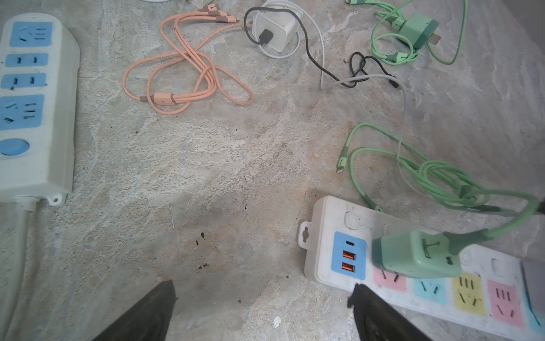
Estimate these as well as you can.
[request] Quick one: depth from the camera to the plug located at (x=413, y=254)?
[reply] 14.0 cm
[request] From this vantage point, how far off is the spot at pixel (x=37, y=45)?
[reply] 19.5 cm
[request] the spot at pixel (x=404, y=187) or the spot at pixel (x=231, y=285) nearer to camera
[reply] the spot at pixel (x=231, y=285)
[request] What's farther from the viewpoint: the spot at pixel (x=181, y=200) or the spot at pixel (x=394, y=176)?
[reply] the spot at pixel (x=394, y=176)
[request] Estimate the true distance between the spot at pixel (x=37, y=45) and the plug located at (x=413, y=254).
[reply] 39.0 cm
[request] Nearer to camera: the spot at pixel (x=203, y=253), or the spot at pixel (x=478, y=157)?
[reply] the spot at pixel (x=203, y=253)
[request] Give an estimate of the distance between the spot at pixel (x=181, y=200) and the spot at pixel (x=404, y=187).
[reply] 27.6 cm
